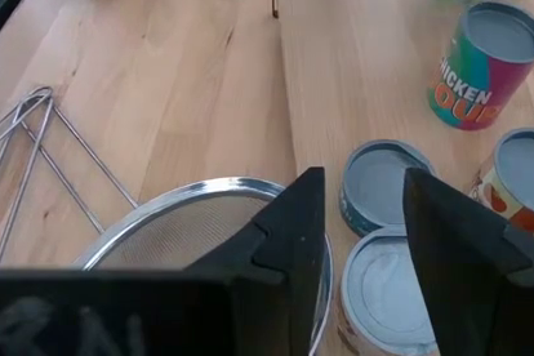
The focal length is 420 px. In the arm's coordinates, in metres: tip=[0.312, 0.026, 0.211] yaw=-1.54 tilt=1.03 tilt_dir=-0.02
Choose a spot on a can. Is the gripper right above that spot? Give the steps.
Can: at (499, 44)
Spot straight below the gripper: (314, 352)
Offset right in the picture ≈ 0.127 m
Offset up in the picture ≈ 0.183 m
Picture right, in the arm's axes = (cos(yaw), sin(yaw)) = (cos(-1.54), sin(-1.54)) = (0.031, -1.000)
Picture up, in the arm's axes = (-sin(yaw), cos(yaw)) = (1.000, 0.031)
Move = offset right · picture right + offset up · picture up = 0.127 · (0.031, -1.000) + 0.183 · (1.000, 0.031) = (0.187, -0.121) m
Goal = tip + move = (0.312, 0.026) + (0.187, -0.121) = (0.499, -0.095) m
Distance to move = √(0.187² + (-0.121)²) = 0.223 m
Lined up (within 0.02 m)? 0.223 ≥ 0.02, so no
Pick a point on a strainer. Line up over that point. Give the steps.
Strainer: at (190, 219)
Spot straight below the gripper: (314, 352)
Offset right in the picture ≈ -0.094 m
Offset up in the picture ≈ 0.082 m
Picture right, in the arm's axes = (cos(yaw), sin(yaw)) = (cos(-1.54), sin(-1.54)) = (0.031, -1.000)
Picture up, in the arm's axes = (-sin(yaw), cos(yaw)) = (1.000, 0.031)
Move = offset right · picture right + offset up · picture up = -0.094 · (0.031, -1.000) + 0.082 · (1.000, 0.031) = (0.079, 0.097) m
Goal = tip + move = (0.312, 0.026) + (0.079, 0.097) = (0.391, 0.123) m
Distance to move = √(0.079² + 0.097²) = 0.125 m
Lined up to begin with (within 0.02 m)? 0.125 ≥ 0.02, so no
